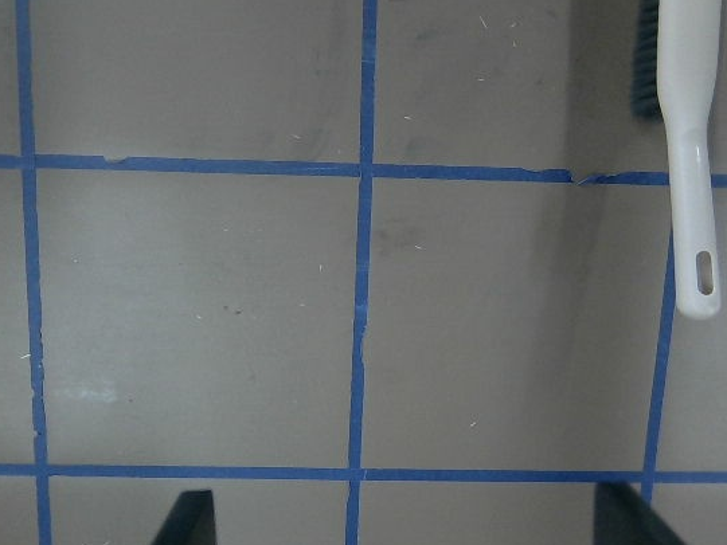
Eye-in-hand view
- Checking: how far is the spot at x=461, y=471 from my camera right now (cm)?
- Looks like 49.7 cm.
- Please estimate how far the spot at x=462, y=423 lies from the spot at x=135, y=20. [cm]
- It comes to 38.2 cm.
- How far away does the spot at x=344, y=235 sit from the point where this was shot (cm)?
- Its depth is about 46.3 cm.
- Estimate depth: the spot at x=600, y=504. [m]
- That's 0.143 m.
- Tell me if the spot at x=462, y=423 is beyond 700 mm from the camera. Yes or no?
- No
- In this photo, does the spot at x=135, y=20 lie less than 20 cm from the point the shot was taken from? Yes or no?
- No
